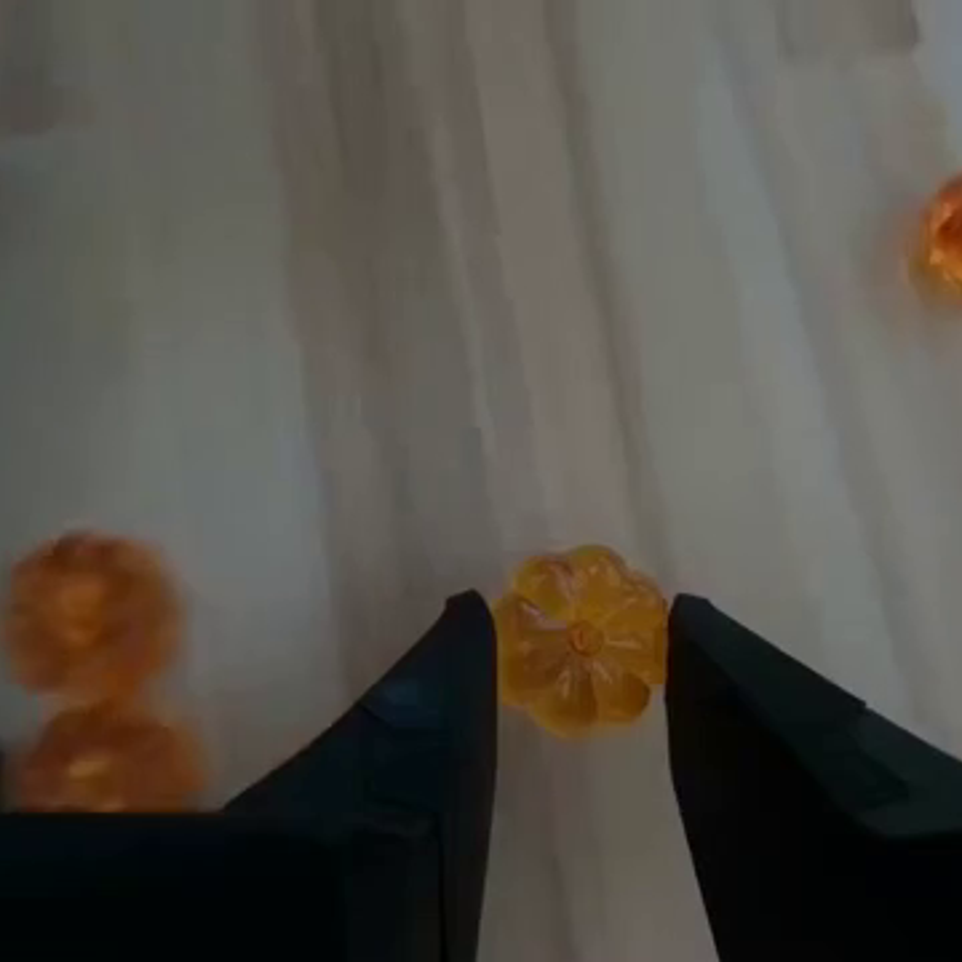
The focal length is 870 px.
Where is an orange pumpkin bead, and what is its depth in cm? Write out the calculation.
Position in the image: (92, 605)
Edges: (6, 615), (177, 615)
Size in pixels = 177 - 6 = 171 px
Real size: about 2.4 cm
Distance = focal length * real size / size in pixels = 870 * 2.4 / 171 = 12.2 cm
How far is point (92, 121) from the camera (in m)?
0.141
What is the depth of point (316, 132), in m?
0.144
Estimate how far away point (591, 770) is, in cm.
13.2
